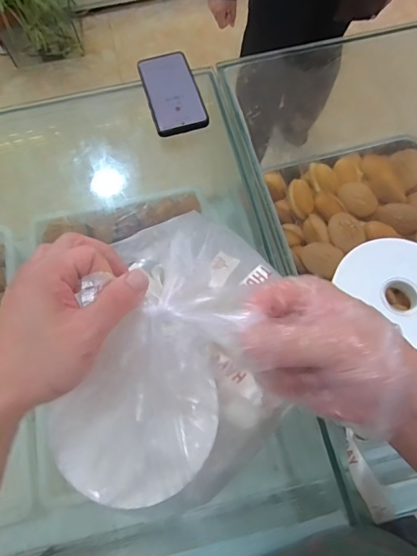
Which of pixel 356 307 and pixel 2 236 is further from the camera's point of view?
pixel 2 236

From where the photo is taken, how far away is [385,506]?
40.1cm

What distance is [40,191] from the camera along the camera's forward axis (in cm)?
227.6

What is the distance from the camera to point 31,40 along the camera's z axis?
189.0 cm

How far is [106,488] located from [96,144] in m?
2.32

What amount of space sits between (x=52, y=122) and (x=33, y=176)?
0.34 metres

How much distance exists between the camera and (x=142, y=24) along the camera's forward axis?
2.22 m

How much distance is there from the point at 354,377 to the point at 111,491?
0.19m

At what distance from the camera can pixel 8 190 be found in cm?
231.6

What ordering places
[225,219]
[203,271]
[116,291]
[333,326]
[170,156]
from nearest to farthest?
[333,326] → [116,291] → [203,271] → [225,219] → [170,156]

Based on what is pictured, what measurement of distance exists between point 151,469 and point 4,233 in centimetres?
73.2

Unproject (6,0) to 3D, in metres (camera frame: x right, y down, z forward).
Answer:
(-0.838, -1.149, 1.725)

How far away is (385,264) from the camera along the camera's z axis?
49.2 centimetres

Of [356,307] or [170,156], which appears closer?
[356,307]

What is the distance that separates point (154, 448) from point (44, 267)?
0.469 feet

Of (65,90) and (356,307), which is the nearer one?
(356,307)

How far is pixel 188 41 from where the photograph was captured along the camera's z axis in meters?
2.28

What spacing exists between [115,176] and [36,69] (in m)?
0.75

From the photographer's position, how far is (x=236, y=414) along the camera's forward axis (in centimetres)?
31.7

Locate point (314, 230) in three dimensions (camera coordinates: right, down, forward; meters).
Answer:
(0.212, -0.095, 0.832)

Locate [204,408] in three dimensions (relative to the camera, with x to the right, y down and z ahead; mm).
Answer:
(-3, 95, 304)

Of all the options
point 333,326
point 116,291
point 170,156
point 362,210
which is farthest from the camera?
point 170,156

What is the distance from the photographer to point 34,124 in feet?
7.76
